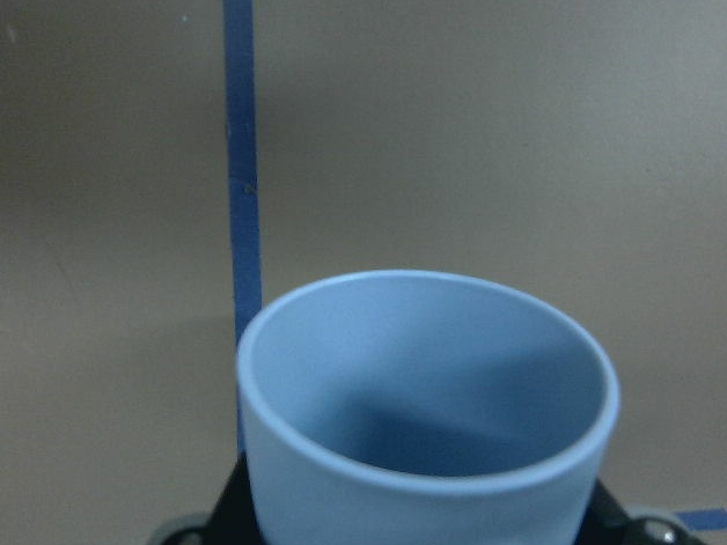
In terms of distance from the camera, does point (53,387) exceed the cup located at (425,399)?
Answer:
yep
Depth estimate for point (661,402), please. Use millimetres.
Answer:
Point (661,402) sits about 222 millimetres away.
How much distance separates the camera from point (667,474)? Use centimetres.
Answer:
Somewhere near 22.1 centimetres.
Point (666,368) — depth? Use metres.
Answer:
0.220 metres.
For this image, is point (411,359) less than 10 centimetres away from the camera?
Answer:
nope
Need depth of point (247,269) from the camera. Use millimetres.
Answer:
It's roughly 193 millimetres from the lens.
